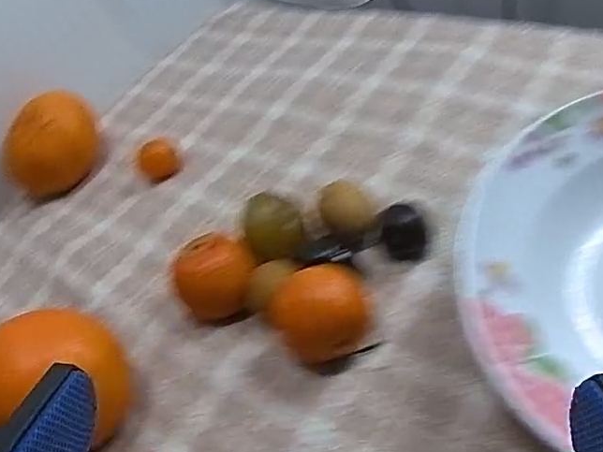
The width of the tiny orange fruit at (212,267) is 3.5 centimeters.
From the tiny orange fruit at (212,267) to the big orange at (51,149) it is 18.4 centimeters.
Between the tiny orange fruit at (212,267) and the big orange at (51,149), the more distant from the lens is the big orange.
